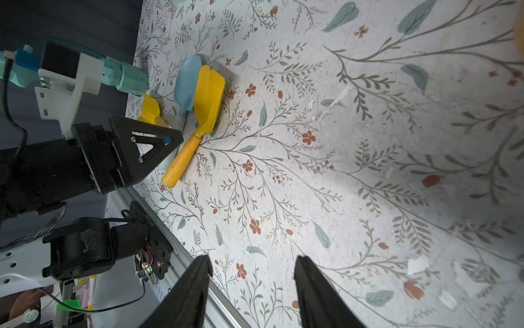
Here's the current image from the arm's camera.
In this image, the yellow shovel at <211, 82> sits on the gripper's left.
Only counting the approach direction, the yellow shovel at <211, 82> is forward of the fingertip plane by 222 millimetres.
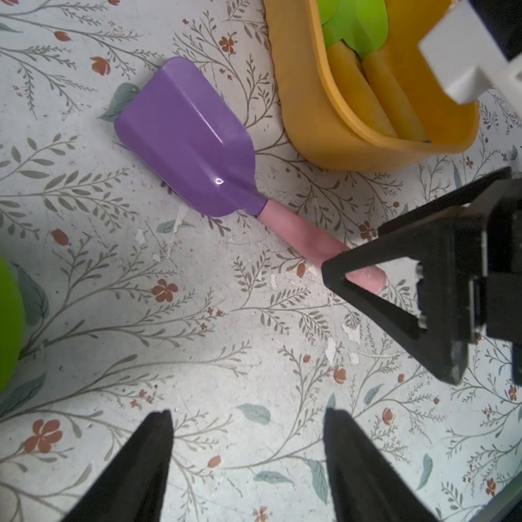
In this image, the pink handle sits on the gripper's right.
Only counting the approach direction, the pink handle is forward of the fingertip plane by 118 millimetres.
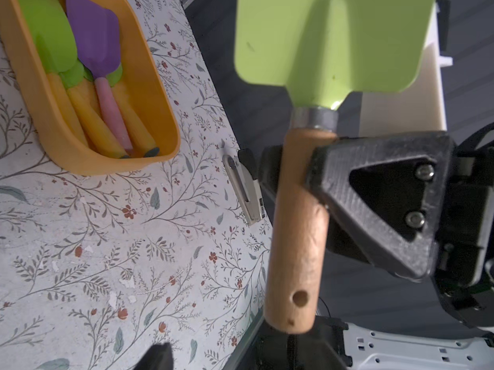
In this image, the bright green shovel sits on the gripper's right.
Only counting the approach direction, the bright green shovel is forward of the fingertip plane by 57 millimetres.
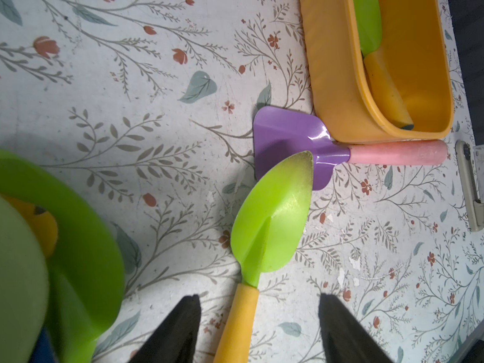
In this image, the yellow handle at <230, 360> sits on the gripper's left.
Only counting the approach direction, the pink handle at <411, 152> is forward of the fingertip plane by 137 millimetres.
